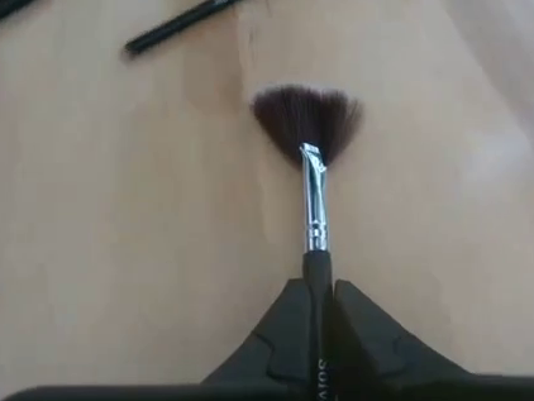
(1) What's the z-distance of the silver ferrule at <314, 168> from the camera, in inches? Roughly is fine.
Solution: Looks like 5 in.
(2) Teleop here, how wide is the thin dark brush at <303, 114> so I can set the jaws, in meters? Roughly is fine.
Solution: Probably around 0.04 m.
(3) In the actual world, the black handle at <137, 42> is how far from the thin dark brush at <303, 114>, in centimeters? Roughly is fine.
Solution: Approximately 7 cm.
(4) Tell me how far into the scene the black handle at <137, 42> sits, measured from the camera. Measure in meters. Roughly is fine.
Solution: Approximately 0.16 m.
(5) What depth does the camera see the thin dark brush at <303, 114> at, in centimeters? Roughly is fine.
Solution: 15 cm, roughly.
